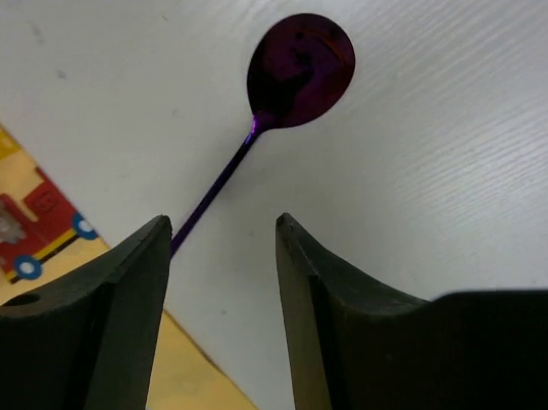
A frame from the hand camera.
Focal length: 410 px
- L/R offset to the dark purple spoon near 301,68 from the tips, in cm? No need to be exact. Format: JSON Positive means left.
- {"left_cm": -3}
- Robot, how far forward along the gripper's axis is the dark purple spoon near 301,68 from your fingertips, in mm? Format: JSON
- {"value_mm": 63}
